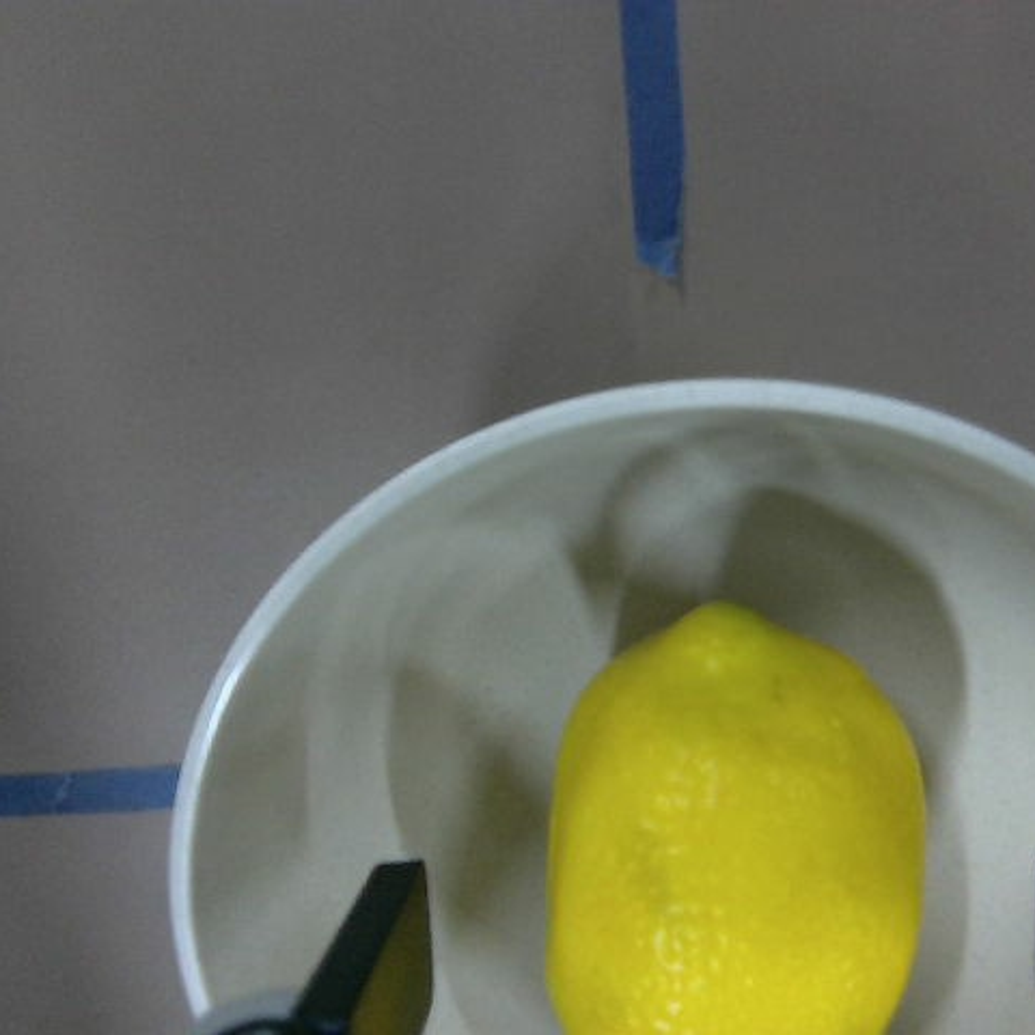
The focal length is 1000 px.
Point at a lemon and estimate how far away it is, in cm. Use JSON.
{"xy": [738, 842], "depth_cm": 14.5}
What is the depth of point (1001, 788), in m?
0.20
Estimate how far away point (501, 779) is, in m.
0.20
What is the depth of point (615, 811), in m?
0.15
